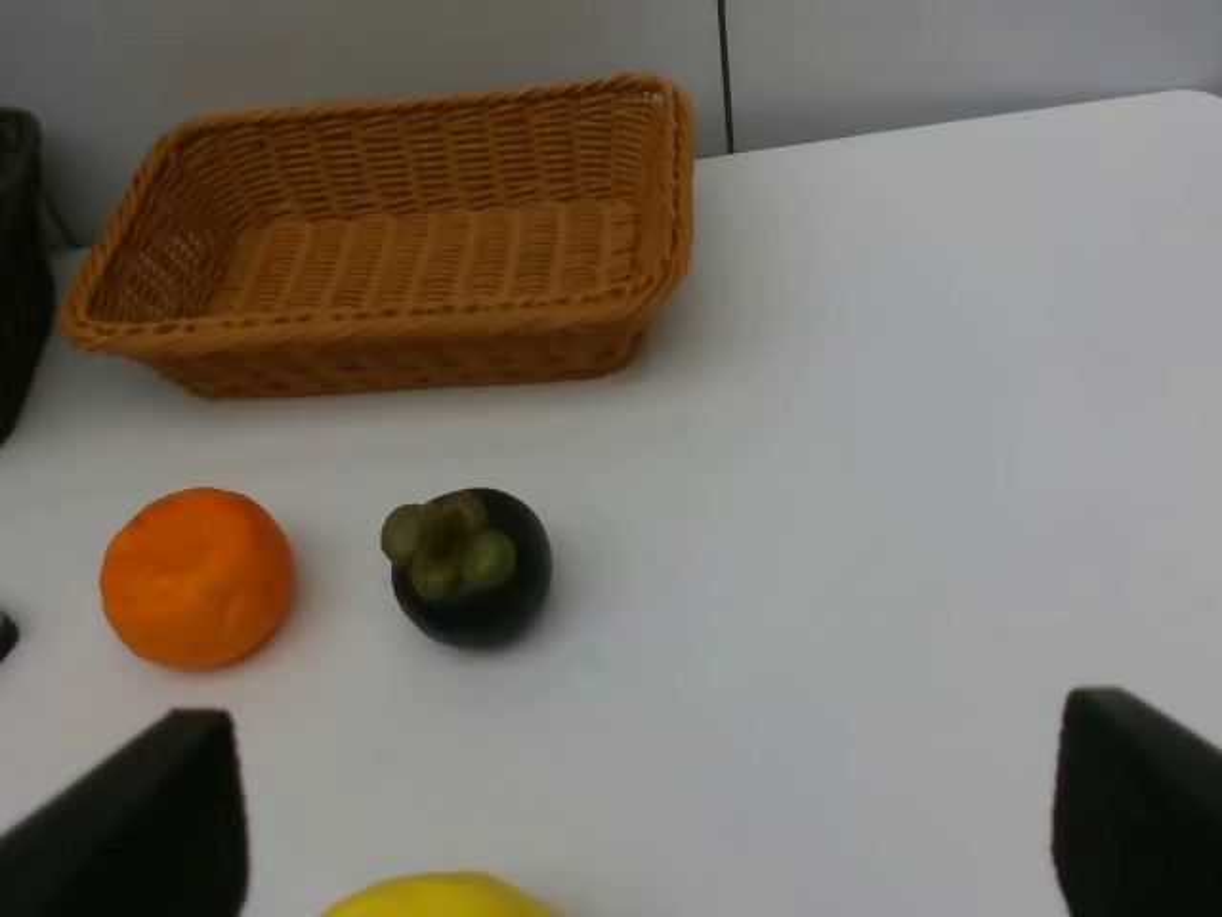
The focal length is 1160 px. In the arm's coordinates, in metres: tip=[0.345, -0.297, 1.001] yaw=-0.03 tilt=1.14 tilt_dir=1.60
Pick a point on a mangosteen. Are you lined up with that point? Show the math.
Mangosteen: pixel (472, 566)
Going straight down, the gripper lands: below the picture
Gap right in the picture ≈ -0.072 m
Gap up in the picture ≈ 0.196 m
Picture right, in the arm's axes = (cos(yaw), sin(yaw)) = (cos(-0.03), sin(-0.03)) = (1.000, -0.030)
Picture up, in the arm's axes = (-sin(yaw), cos(yaw)) = (0.030, 1.000)
Move = gap right × picture right + gap up × picture up = -0.072 × (1.000, -0.030) + 0.196 × (0.030, 1.000) = (-0.066, 0.198) m
Goal = tip + move = (0.345, -0.297) + (-0.066, 0.198) = (0.279, -0.099) m
Length of the move = √((-0.066)² + 0.198²) = 0.209 m
Lined up (within 0.02 m)? 0.209 ≥ 0.02, so no
